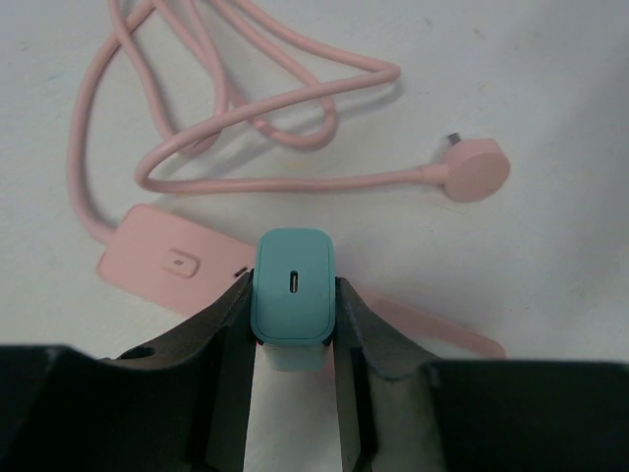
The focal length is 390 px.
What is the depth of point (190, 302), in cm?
18.4
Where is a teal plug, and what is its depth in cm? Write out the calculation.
Location: (293, 300)
Edges: (253, 298), (335, 300)
Size in the image = √((335 - 253)² + (300 - 298)²) = 82 px
Physical size ≈ 2.6 cm
Depth = focal length × physical size / size in the image = 390 × 2.6 / 82 = 12.4 cm
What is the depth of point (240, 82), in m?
0.254
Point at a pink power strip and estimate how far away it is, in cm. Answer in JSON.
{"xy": [162, 258], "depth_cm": 18.9}
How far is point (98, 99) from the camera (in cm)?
24.4
